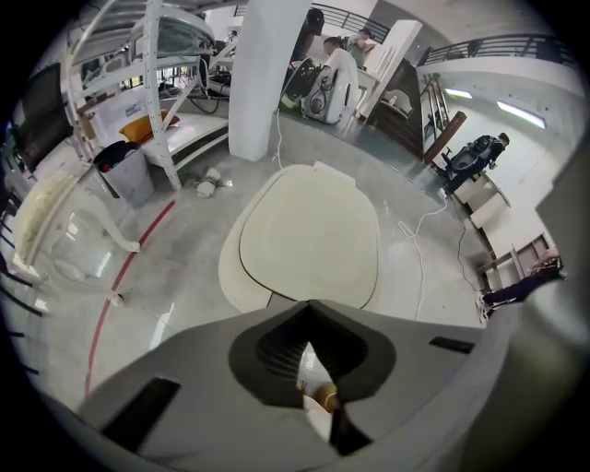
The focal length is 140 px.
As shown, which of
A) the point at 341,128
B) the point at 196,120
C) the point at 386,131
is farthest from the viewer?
the point at 386,131

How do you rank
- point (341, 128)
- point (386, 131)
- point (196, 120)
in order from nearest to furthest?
point (196, 120)
point (341, 128)
point (386, 131)

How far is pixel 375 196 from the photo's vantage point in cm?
95.0

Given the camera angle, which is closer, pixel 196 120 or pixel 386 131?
pixel 196 120

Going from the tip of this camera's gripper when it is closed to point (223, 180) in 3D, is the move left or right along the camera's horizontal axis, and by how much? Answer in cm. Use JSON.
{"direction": "left", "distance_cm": 42.1}

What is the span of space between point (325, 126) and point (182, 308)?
3.891 feet

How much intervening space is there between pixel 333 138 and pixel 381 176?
40.4 centimetres

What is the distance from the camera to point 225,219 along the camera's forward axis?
0.543 m

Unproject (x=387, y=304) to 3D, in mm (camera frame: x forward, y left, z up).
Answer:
(552, -401, -339)

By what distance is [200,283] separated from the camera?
39.2 cm

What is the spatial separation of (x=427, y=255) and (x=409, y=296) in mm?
466

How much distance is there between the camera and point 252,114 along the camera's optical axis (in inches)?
23.02

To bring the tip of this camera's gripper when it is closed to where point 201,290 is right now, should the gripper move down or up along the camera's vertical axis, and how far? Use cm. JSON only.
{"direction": "down", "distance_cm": 13.8}

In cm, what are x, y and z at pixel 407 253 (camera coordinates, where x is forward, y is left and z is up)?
(78.1, -68.3, -13.9)

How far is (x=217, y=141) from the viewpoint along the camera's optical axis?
2.192 feet

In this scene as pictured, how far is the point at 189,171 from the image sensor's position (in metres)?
0.612

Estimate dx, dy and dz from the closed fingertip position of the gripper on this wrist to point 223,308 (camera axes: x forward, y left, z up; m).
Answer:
(0.266, 0.256, -0.186)

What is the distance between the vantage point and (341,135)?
0.775 meters

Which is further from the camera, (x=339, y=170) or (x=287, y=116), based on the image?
(x=339, y=170)

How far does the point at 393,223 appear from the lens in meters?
0.902

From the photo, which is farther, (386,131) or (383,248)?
(386,131)

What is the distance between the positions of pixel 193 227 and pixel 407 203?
1.340 m

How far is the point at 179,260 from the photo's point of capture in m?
0.404

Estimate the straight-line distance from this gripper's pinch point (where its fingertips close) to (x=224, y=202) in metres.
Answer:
0.631

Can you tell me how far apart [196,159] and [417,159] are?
2.638m

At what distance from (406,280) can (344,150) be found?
85.4cm

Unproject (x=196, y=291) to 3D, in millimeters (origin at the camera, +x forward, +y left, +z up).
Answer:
(375, 346, -195)
